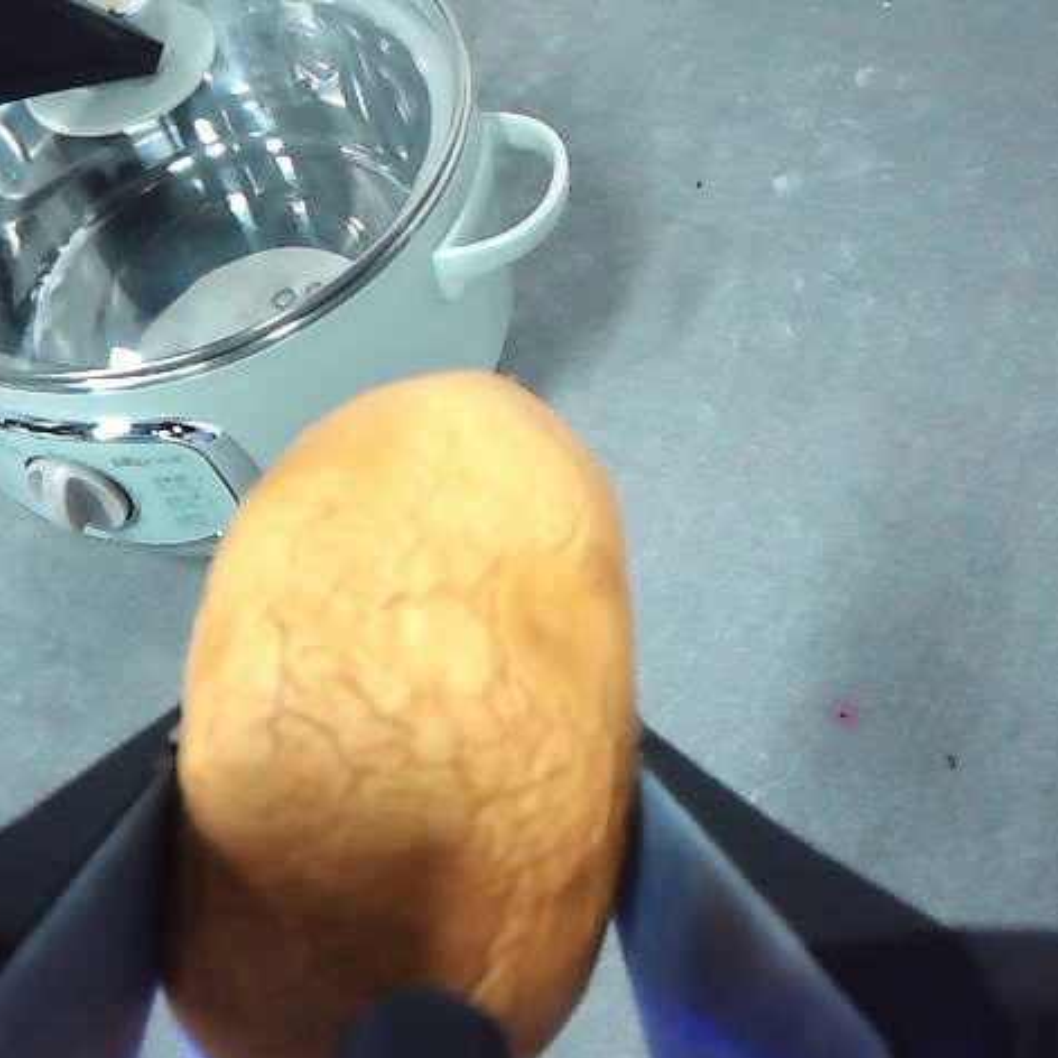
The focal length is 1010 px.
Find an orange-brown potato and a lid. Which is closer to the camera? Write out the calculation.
Orange-brown potato: at (409, 749), depth: about 9.0 cm
Lid: at (36, 256), depth: about 44.9 cm
Compare the depths: 9.0 < 44.9
Answer: orange-brown potato
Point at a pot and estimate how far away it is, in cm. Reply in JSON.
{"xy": [135, 281], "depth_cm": 48.4}
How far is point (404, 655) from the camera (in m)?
0.093
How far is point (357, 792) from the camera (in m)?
0.090
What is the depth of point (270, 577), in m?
0.098
